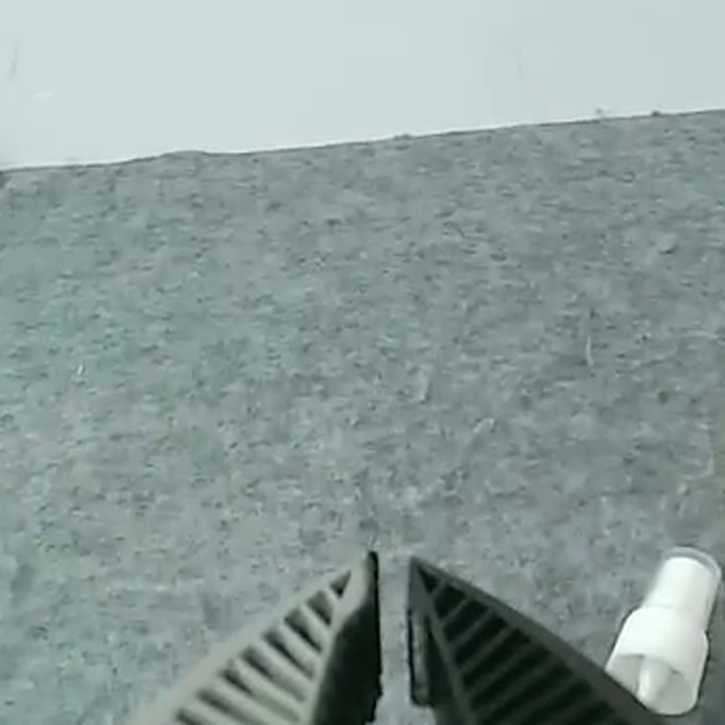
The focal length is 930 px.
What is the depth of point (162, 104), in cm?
44.9
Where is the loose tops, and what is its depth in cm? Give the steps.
Location: (666, 637)
Edge pixels: (627, 619), (707, 639)
Span in pixels = √((707 − 627)² + (639 − 619)²) = 82 px
Physical span ≈ 2.1 cm
Distance = focal length × physical span ÷ span in pixels = 930 × 2.1 ÷ 82 = 23.8 cm
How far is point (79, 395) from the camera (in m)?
0.34
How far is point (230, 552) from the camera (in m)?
0.29
